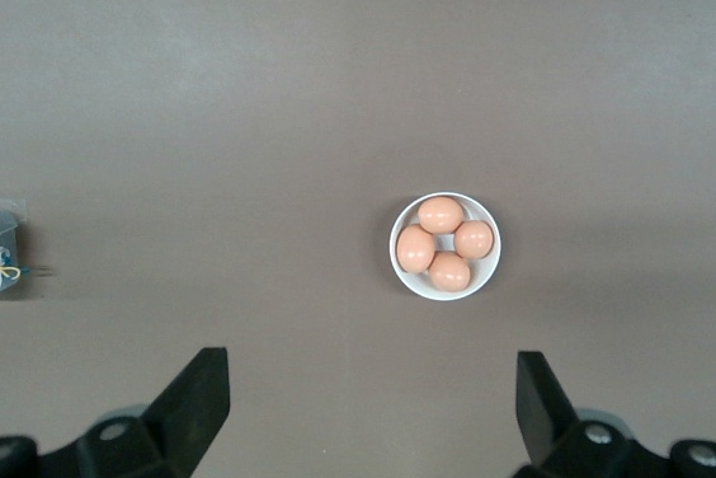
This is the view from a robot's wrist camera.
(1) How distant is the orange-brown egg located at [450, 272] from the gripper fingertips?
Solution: 14.9 inches
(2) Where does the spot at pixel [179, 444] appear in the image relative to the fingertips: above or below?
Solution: below
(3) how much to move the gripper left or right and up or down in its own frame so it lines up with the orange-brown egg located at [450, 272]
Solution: right 2.3 inches, then down 3.2 inches
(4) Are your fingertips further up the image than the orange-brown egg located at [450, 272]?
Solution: no
